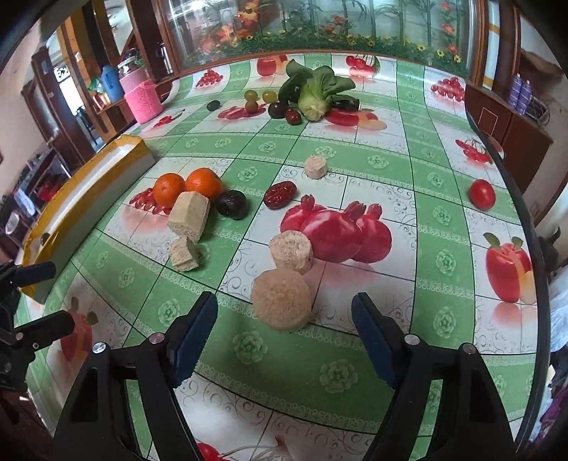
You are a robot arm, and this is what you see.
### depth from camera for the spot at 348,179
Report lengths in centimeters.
19.4 centimeters

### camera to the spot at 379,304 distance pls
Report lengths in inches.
5.0 inches

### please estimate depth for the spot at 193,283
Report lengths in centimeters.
15.4 centimeters

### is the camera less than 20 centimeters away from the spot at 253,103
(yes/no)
no

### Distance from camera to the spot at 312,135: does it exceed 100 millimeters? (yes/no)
yes

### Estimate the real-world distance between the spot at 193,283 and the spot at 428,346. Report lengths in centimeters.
15.4 centimeters

